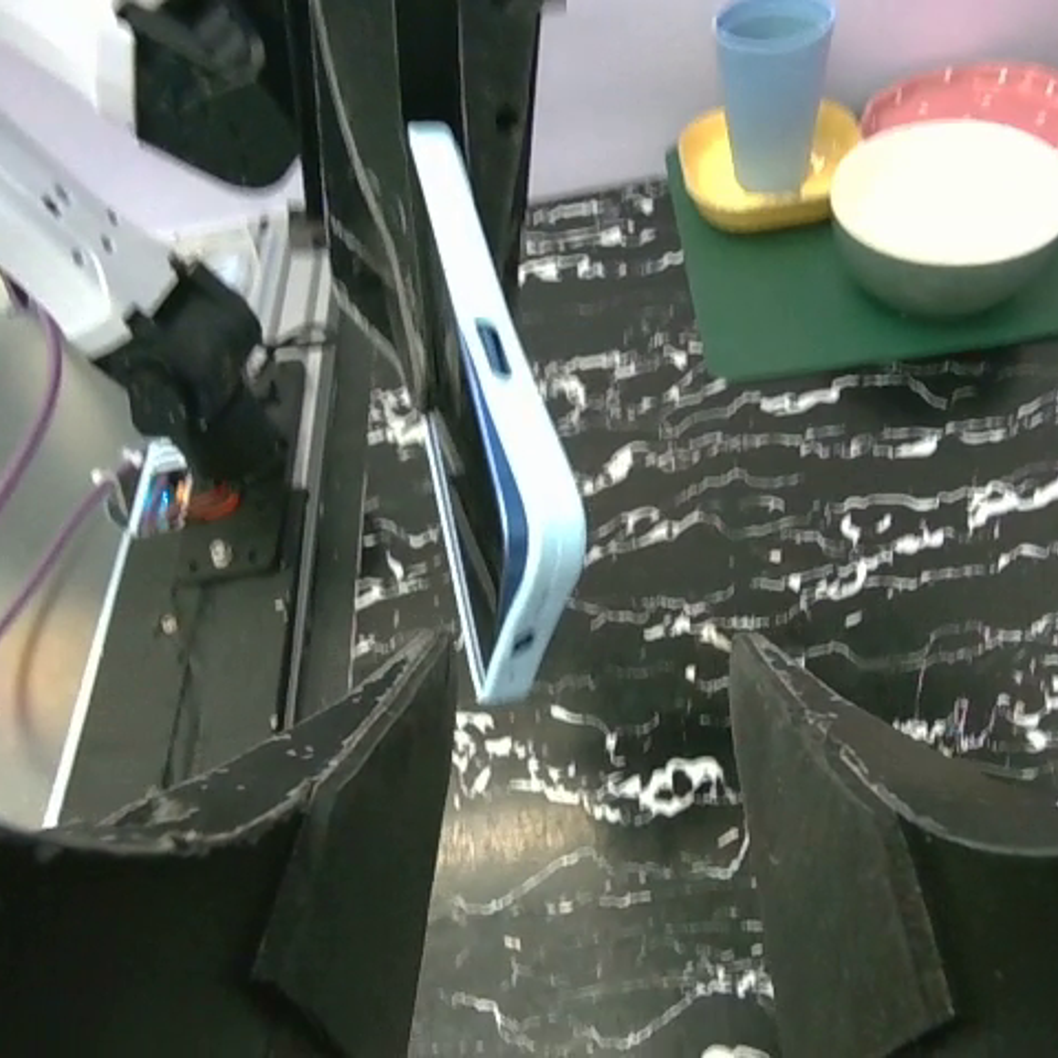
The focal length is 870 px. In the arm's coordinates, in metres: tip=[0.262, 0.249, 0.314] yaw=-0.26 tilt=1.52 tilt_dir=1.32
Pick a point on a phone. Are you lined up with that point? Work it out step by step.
Phone: at (501, 479)
Spot straight below the gripper: (672, 981)
Gap right in the picture ≈ -0.017 m
Gap up in the picture ≈ 0.037 m
Picture right, in the arm's axes = (cos(yaw), sin(yaw)) = (cos(-0.26), sin(-0.26)) = (0.966, -0.257)
Picture up, in the arm's axes = (-sin(yaw), cos(yaw)) = (0.257, 0.966)
Move = gap right × picture right + gap up × picture up = -0.017 × (0.966, -0.257) + 0.037 × (0.257, 0.966) = (-0.007, 0.040) m
Goal = tip + move = (0.262, 0.249) + (-0.007, 0.040) = (0.255, 0.289) m
Distance to move = √((-0.007)² + 0.040²) = 0.041 m
Lined up (within 0.02 m)? 0.041 ≥ 0.02, so no
